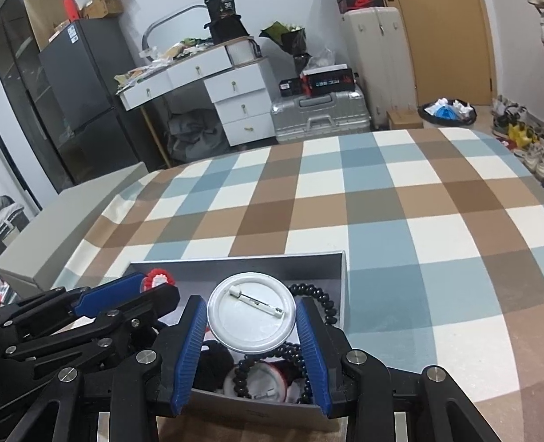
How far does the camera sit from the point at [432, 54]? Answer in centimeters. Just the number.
143.7
